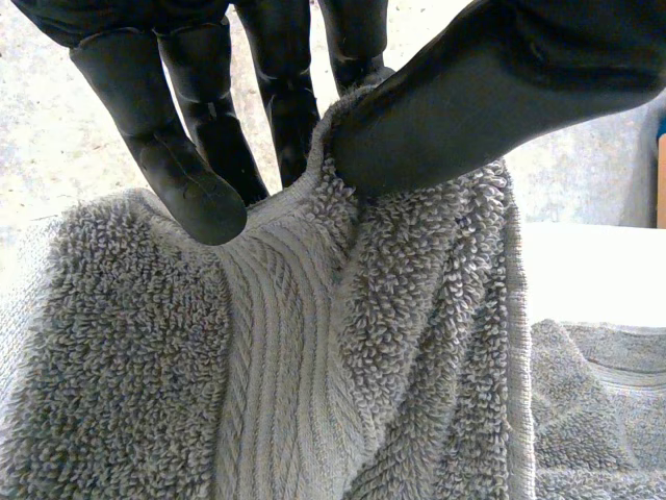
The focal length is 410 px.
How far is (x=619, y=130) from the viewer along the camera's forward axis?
3.529ft

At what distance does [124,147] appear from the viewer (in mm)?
540

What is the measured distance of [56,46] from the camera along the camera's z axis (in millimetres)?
494

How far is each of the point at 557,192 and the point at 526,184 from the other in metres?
0.117

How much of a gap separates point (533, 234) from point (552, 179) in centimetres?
28.3

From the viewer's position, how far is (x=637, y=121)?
3.631 ft

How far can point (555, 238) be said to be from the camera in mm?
725

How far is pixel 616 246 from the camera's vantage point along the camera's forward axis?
62.9 cm

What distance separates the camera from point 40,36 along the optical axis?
485mm

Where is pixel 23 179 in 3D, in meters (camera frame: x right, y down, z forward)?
(-0.378, -0.090, 0.493)

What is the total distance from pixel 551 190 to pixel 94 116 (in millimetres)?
946

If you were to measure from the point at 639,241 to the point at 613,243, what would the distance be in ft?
0.135

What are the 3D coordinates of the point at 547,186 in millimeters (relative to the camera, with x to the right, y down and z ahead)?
(510, -159, 968)

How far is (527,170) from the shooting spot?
928mm

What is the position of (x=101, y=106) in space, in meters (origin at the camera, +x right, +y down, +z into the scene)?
(-0.300, -0.189, 0.523)

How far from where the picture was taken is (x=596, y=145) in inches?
40.91

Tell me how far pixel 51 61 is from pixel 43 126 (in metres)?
0.079
